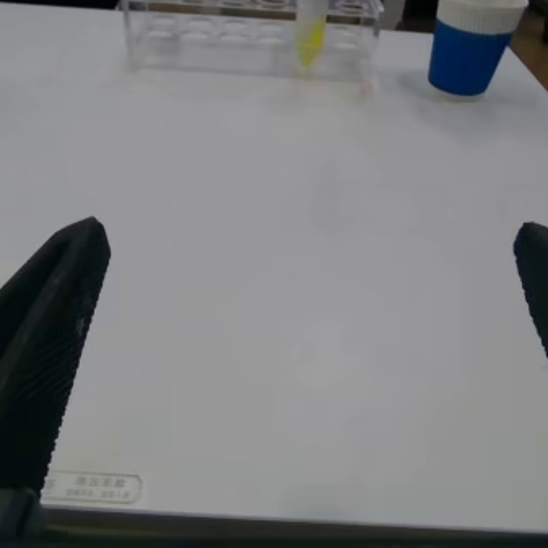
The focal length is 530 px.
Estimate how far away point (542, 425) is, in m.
0.259
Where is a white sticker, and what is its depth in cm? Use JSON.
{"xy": [86, 488], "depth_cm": 22.0}
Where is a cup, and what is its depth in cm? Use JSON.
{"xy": [480, 10], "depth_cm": 45.6}
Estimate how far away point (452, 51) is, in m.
0.489
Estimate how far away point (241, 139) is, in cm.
43.5
